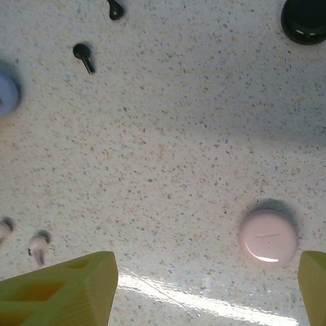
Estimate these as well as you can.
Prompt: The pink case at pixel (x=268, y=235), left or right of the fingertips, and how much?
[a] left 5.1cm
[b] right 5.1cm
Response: b

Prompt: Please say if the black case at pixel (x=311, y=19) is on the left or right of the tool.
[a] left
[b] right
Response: b

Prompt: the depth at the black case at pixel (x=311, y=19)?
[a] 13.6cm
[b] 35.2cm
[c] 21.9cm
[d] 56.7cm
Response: c

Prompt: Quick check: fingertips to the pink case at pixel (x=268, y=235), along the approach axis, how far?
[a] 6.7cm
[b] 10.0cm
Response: b

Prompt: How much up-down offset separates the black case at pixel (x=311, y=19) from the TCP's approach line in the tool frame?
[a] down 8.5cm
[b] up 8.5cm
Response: b

